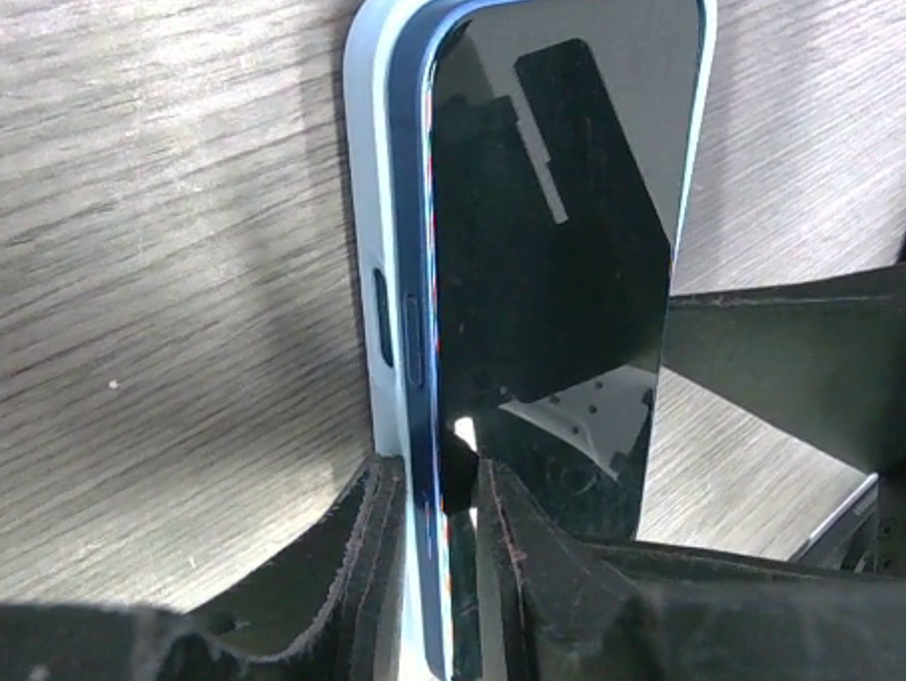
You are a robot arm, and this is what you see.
| required lateral move for the phone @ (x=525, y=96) | right |
| the phone forward separation from the gripper tips along the tool axis | 3 cm |
